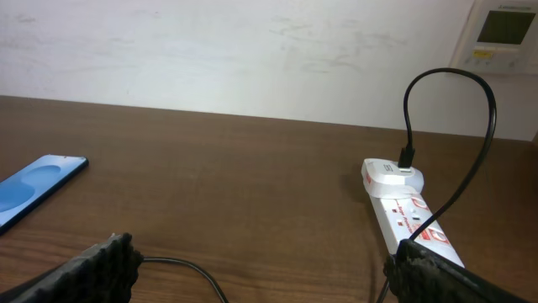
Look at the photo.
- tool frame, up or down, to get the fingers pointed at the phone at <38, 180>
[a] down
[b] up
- a
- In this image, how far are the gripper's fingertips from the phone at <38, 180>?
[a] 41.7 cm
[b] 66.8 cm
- a
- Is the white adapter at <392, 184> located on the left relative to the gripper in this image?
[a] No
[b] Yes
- a
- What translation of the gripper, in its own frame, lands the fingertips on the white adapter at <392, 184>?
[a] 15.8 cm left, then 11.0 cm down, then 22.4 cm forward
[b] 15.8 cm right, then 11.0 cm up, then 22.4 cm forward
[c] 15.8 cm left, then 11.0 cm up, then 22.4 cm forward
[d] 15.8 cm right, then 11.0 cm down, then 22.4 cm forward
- d
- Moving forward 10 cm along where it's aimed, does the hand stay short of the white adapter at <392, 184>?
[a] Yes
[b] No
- a
